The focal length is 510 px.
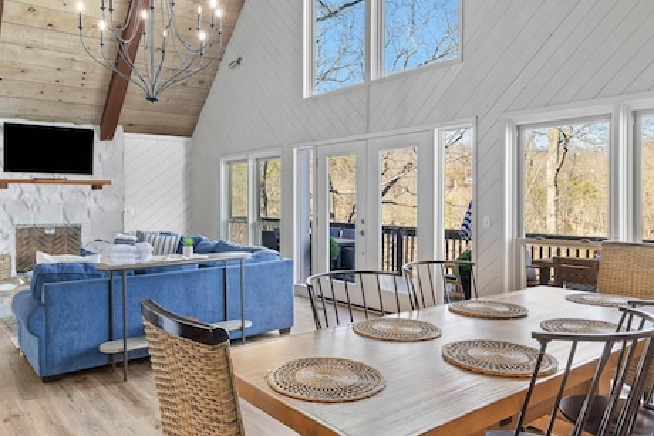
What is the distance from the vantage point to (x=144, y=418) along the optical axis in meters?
2.90

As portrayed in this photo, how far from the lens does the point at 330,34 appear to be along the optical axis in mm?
6122

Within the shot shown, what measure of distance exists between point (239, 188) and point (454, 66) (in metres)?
4.06

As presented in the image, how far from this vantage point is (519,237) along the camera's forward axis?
4482 millimetres

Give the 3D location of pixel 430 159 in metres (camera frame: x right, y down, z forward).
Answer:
(0.99, -0.57, 5.06)

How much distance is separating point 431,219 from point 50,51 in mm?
5267

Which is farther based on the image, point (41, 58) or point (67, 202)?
point (67, 202)

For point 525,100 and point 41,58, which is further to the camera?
point 41,58

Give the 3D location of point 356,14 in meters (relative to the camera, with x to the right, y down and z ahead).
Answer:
(0.32, -2.31, 5.83)

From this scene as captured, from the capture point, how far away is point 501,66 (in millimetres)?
4409

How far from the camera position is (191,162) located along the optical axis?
8.83m

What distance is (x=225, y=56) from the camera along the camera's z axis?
7658 millimetres

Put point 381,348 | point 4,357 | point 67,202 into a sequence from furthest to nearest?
point 67,202 → point 4,357 → point 381,348

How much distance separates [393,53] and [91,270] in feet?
12.1

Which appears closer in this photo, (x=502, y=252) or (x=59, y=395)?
(x=59, y=395)

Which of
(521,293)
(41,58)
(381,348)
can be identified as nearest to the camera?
(381,348)

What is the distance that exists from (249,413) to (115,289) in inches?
53.7

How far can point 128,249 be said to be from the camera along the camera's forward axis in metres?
3.61

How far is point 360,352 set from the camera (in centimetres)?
181

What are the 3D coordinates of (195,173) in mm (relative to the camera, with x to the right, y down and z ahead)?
(-2287, -766, 8726)

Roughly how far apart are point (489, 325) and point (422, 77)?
337 cm

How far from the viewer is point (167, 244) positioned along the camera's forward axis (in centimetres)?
633

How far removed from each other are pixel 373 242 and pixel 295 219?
1.30m
